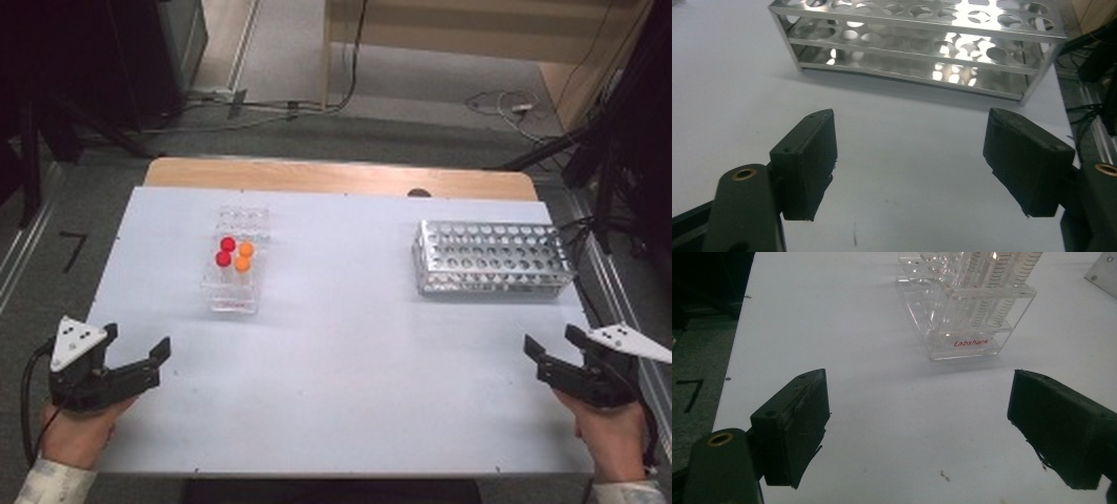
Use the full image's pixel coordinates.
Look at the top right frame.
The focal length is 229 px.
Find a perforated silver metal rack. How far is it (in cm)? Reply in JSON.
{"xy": [919, 44], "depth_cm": 20.3}
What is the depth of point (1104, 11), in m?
1.256
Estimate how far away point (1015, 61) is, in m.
0.191
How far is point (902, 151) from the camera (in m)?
0.194
